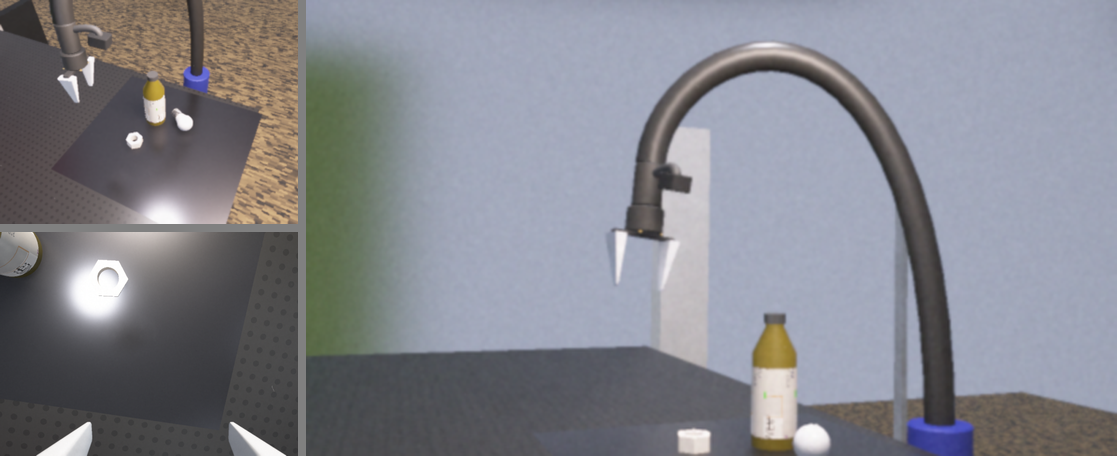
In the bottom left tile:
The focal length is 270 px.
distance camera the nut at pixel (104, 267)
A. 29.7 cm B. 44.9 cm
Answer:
A.
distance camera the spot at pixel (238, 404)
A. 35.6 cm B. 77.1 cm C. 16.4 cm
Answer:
A.
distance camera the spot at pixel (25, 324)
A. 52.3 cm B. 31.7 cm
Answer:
B.
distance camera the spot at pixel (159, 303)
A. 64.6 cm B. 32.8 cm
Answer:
B.
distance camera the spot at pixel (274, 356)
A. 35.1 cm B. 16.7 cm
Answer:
A.
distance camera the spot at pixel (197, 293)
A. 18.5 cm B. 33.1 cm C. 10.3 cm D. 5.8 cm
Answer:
B.
